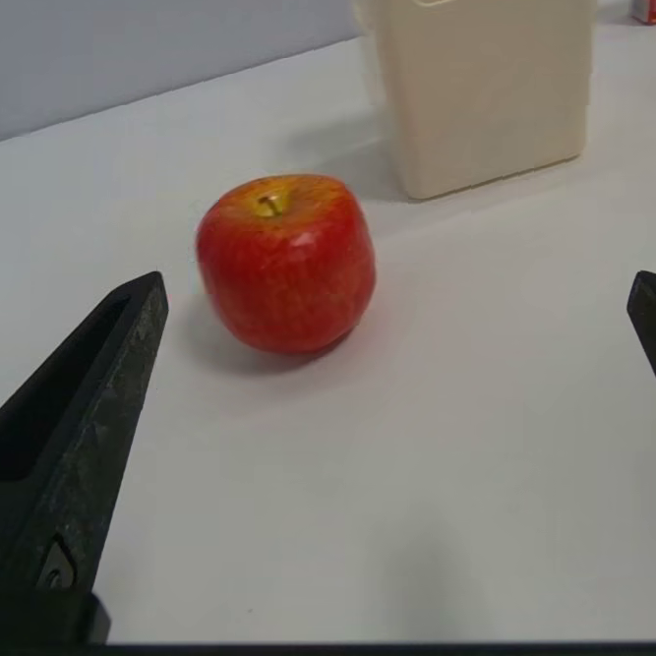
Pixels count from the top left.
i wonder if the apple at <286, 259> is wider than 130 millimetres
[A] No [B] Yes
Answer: [A] No
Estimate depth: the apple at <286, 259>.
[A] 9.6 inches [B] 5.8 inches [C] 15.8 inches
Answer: [A] 9.6 inches
